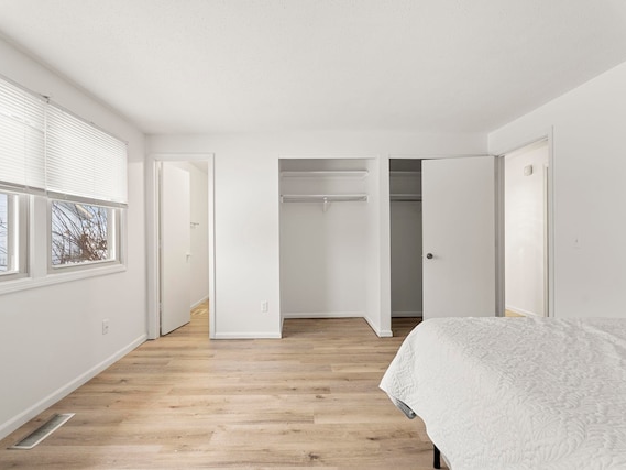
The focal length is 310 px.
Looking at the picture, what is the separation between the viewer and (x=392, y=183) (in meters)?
4.51

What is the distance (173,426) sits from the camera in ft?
6.08

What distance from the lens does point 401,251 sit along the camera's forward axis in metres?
4.49

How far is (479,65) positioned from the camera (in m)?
2.10

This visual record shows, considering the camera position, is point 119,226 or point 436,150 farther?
point 436,150

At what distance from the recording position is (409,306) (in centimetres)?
451

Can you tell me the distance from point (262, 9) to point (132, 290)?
2.82 m

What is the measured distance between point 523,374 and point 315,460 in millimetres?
1154

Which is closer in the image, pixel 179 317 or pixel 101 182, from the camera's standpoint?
pixel 101 182

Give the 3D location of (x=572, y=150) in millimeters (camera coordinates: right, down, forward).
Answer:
(2036, -667, 2492)

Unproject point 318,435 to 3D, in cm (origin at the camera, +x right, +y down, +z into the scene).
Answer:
(3, 116, 179)

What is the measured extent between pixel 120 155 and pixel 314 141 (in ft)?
6.42

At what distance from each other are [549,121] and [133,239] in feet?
13.3

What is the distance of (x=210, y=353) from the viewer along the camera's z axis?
3020 mm

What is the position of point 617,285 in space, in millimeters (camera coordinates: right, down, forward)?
(2066, 343, 2163)

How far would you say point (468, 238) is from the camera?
3452mm

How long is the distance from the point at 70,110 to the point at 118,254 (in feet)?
4.36

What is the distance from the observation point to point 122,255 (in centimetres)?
299

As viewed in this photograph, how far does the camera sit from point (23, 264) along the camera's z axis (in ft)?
6.39

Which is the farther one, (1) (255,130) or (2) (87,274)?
(1) (255,130)

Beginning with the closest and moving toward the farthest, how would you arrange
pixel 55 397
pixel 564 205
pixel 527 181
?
1. pixel 55 397
2. pixel 564 205
3. pixel 527 181

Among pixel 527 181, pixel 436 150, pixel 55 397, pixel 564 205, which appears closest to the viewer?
pixel 55 397

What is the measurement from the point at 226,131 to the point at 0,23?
1892 mm
